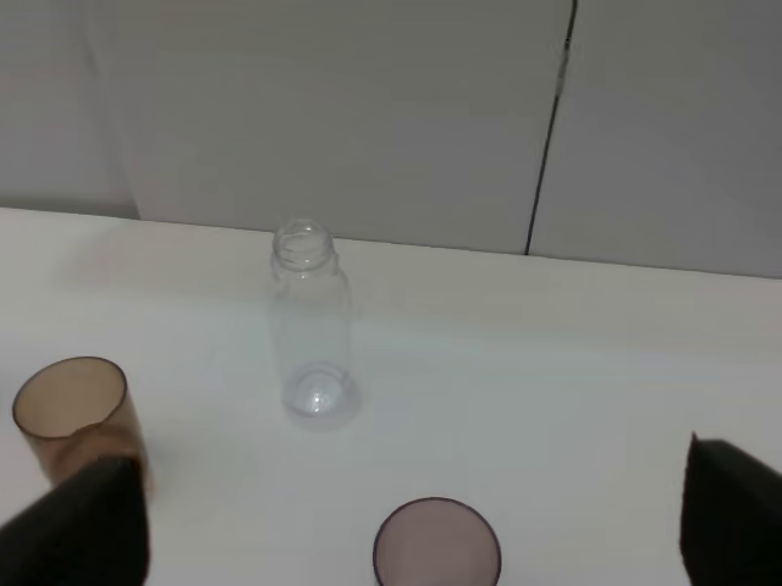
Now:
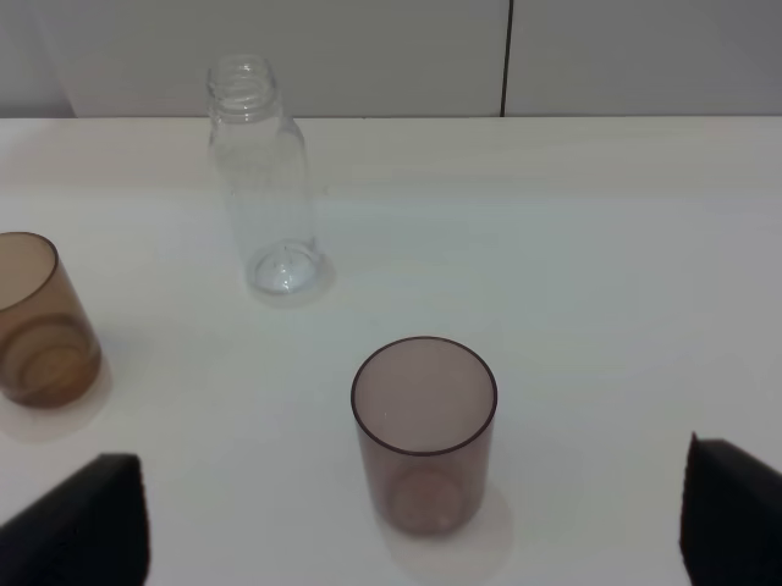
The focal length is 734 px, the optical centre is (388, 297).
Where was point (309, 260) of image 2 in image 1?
[341, 388]
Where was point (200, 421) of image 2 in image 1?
[232, 538]
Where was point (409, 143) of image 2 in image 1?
[440, 273]
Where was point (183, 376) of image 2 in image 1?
[220, 491]
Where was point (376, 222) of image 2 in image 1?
[404, 351]
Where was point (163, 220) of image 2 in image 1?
[212, 330]
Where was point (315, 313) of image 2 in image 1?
[342, 438]
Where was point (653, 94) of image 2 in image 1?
[666, 251]
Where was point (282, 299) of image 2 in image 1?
[314, 422]
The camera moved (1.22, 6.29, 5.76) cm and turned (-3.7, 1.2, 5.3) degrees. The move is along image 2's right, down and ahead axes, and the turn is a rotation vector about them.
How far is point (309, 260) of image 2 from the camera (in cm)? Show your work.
Match in image 1: (341, 388)
Lens distortion: small
Without the rotation = (341, 388) rotated by (3.7, -1.2, -5.3) degrees = (332, 345)
Parallax in y = 345 - 260 = 85 px
Pixels from centre = 345 - 297 = 48 px
Depth = (focal length * move down - pixels from centre * move ahead) / parallax = (734 * 6.29 - 48 * 5.76) / 85 = (4616.86 - 276.48) / 85 = 4340.38 / 85 = 51.1 cm
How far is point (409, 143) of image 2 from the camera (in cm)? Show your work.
Match in image 1: (440, 273)
Lens distortion: small
Without the rotation = (440, 273) rotated by (3.7, -1.2, -5.3) degrees = (420, 221)
Parallax in y = 221 - 143 = 78 px
Pixels from centre = 221 - 297 = -76 px
Depth = (focal length * move down - pixels from centre * move ahead) / parallax = (734 * 6.29 - (-76) * 5.76) / 78 = (4616.86 - (-437.76)) / 78 = 5054.62 / 78 = 64.8 cm
